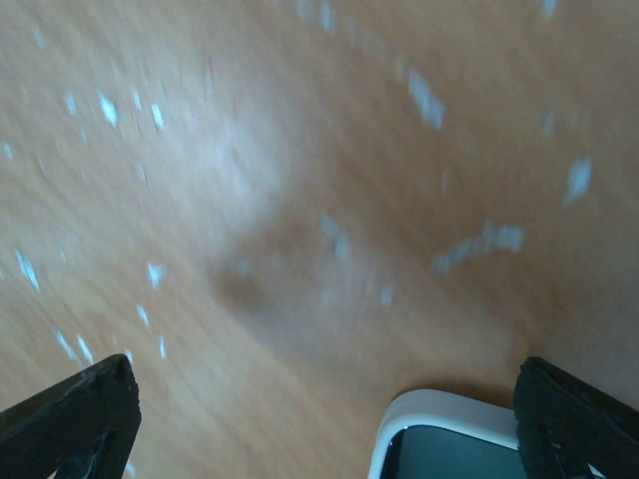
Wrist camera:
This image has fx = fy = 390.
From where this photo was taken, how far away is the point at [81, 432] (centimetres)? 7.5 cm
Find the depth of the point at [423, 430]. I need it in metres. 0.102 m
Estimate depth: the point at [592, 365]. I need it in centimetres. 9.1 cm
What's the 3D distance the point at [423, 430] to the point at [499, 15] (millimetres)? 97 mm
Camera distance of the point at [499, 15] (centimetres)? 7.1 cm
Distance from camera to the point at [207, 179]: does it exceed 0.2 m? no
